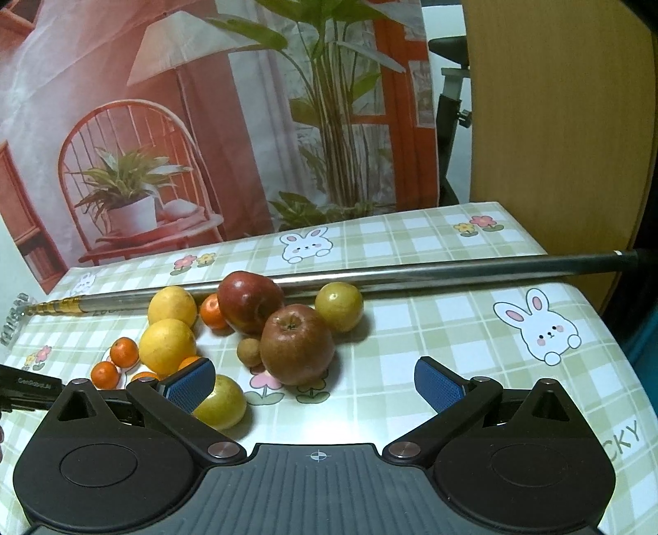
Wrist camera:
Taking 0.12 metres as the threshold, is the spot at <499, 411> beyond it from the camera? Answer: no
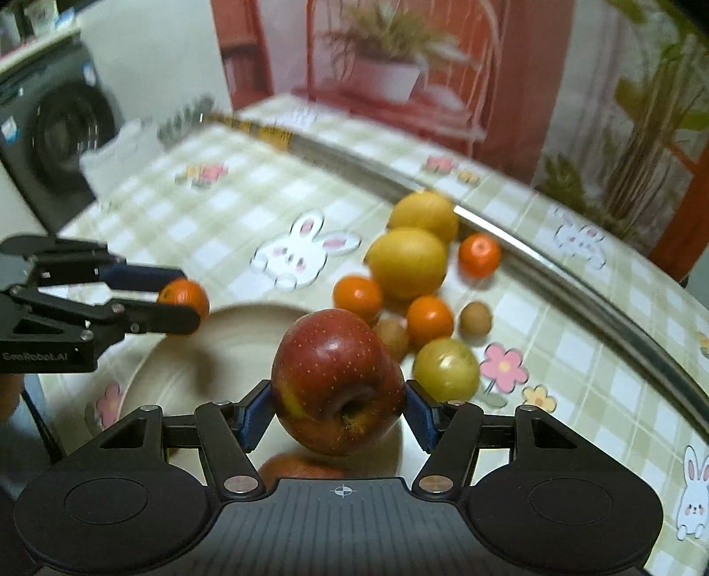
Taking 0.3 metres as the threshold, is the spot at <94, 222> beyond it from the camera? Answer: yes
